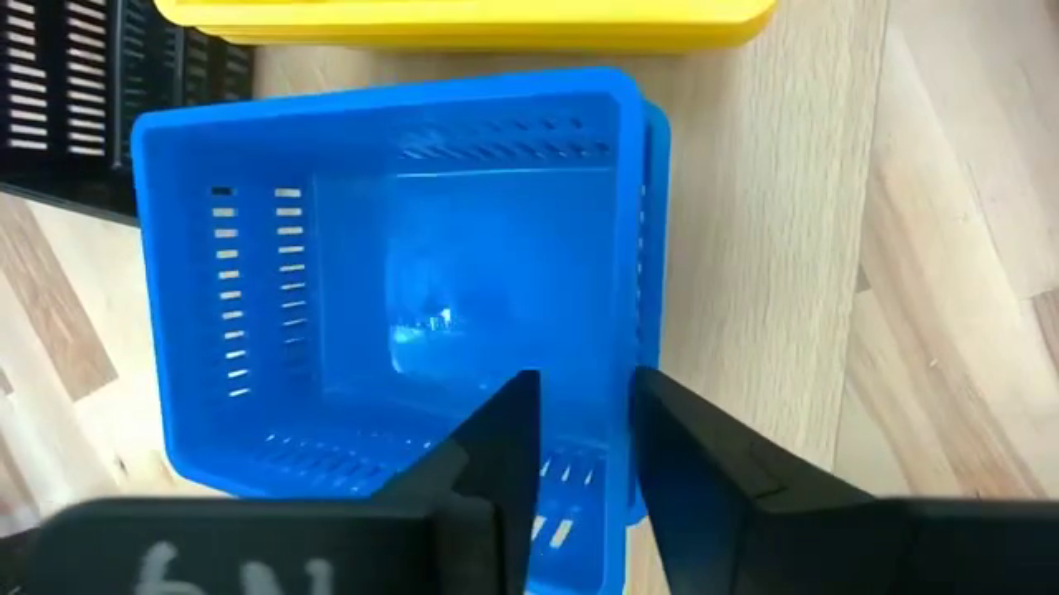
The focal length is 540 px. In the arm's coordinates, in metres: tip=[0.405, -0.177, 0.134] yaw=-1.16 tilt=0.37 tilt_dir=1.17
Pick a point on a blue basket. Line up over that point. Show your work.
Blue basket: pixel (406, 232)
Spot straight below the gripper: (635, 316)
Gap right in the picture: about -0.084 m
Gap up in the picture: about 0.035 m
Picture right, in the arm's axes = (cos(yaw), sin(yaw)) = (cos(-1.16), sin(-1.16)) = (0.399, -0.917)
Picture up, in the arm's axes = (-sin(yaw), cos(yaw)) = (0.917, 0.399)
Move = gap right * picture right + gap up * picture up = -0.084 * (0.399, -0.917) + 0.035 * (0.917, 0.399) = (-0.001, 0.091) m
New position = tip + move = (0.405, -0.177) + (-0.001, 0.091) = (0.404, -0.086) m
Distance to move = sqrt((-0.001)^2 + 0.091^2) = 0.091 m
Lined up before moving (within 0.02 m)? 0.091 >= 0.02, so no
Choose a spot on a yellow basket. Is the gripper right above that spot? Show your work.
Yellow basket: pixel (622, 25)
Spot straight below the gripper: (635, 316)
Gap right in the picture: about 0.006 m, ignoring height (the point only appears left of the landing spot because of the viewpoint)
Gap up in the picture: about 0.076 m
Picture right, in the arm's axes = (cos(yaw), sin(yaw)) = (cos(-1.16), sin(-1.16)) = (0.399, -0.917)
Picture up, in the arm's axes = (-sin(yaw), cos(yaw)) = (0.917, 0.399)
Move = gap right * picture right + gap up * picture up = 0.006 * (0.399, -0.917) + 0.076 * (0.917, 0.399) = (0.072, 0.025) m
New position = tip + move = (0.405, -0.177) + (0.072, 0.025) = (0.477, -0.152) m
Distance to move = sqrt(0.072^2 + 0.025^2) = 0.076 m
Lined up (within 0.02 m)? 0.076 >= 0.02, so no
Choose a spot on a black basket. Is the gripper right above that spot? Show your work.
Black basket: pixel (101, 65)
Spot straight below the gripper: (635, 316)
Gap right in the picture: about -0.274 m
Gap up in the picture: about 0.125 m
Picture right, in the arm's axes = (cos(yaw), sin(yaw)) = (cos(-1.16), sin(-1.16)) = (0.399, -0.917)
Picture up, in the arm's axes = (-sin(yaw), cos(yaw)) = (0.917, 0.399)
Move = gap right * picture right + gap up * picture up = -0.274 * (0.399, -0.917) + 0.125 * (0.917, 0.399) = (0.005, 0.301) m
New position = tip + move = (0.405, -0.177) + (0.005, 0.301) = (0.410, 0.124) m
Distance to move = sqrt(0.005^2 + 0.301^2) = 0.301 m
Lined up (within 0.02 m)? 0.301 >= 0.02, so no
